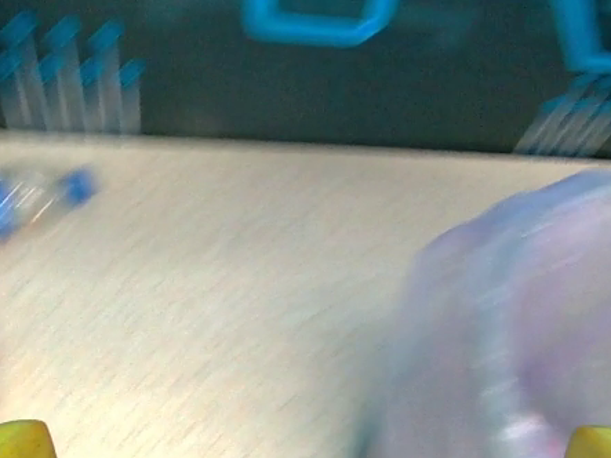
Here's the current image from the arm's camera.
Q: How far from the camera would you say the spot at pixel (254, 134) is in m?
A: ~0.621m
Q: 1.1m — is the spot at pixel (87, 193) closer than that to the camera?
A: yep
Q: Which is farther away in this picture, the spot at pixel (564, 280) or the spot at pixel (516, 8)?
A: the spot at pixel (516, 8)
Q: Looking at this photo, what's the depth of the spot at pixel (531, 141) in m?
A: ~0.718m
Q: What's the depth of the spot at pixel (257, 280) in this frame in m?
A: ~0.522m
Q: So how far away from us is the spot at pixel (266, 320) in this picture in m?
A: ~0.498m
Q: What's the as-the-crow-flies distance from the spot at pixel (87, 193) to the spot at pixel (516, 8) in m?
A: ~0.462m
